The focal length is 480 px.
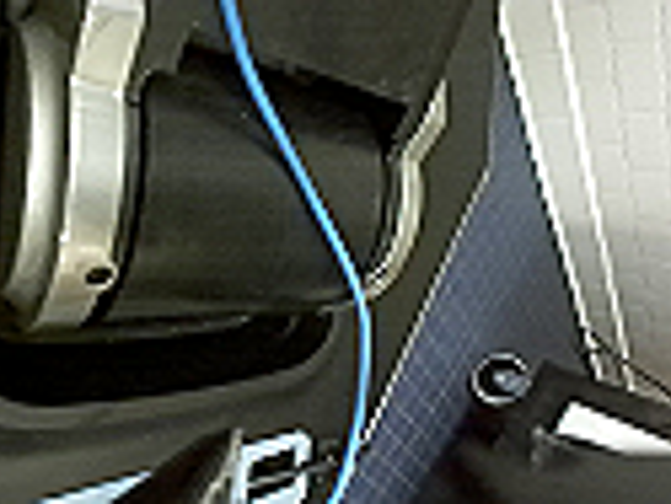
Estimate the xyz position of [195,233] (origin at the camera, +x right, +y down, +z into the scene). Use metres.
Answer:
(-0.048, -0.007, 0.164)

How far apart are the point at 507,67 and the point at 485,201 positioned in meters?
0.282

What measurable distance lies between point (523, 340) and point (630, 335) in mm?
524

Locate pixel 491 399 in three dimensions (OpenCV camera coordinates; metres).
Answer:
(0.372, 0.356, 1.178)

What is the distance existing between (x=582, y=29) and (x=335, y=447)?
0.908 metres

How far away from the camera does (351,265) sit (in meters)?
0.211

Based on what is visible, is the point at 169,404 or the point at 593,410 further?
the point at 593,410

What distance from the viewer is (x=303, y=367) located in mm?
295

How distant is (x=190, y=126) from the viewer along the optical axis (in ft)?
0.521

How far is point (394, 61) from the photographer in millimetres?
197

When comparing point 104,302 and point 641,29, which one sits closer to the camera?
point 104,302

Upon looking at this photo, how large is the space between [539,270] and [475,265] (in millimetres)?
350

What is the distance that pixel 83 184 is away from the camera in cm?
13.6

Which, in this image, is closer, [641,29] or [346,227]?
[346,227]

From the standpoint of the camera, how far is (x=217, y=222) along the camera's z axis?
168 mm

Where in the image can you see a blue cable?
(314,201)

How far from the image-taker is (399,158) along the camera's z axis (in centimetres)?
23.4

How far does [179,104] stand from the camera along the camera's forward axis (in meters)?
0.157
